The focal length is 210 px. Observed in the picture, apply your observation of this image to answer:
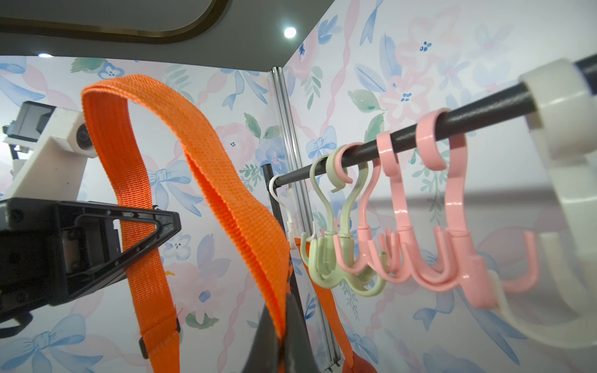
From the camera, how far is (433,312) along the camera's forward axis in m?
0.402

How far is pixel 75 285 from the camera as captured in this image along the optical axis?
0.469ft

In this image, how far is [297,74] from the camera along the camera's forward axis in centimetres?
65.2

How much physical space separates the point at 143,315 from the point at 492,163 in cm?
44.4

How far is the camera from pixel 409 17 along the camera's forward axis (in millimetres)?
359

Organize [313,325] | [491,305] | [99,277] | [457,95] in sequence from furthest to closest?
[313,325]
[457,95]
[99,277]
[491,305]

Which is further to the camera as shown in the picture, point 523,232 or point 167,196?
point 167,196

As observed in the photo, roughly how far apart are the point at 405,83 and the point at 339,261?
347 millimetres

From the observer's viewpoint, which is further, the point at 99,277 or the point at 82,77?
the point at 82,77

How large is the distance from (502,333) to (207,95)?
2.561 feet

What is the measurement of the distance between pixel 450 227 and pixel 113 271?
0.234 m

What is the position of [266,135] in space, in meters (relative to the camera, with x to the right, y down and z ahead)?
(-0.063, -0.159, 0.700)

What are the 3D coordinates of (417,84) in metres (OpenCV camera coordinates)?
(0.233, -0.167, 0.365)

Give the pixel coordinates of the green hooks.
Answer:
(326, 258)

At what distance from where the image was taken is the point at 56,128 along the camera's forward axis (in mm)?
160

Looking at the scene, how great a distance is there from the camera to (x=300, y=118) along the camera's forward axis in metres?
0.672

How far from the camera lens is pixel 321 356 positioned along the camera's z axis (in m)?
0.698

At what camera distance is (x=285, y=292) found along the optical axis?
80 mm
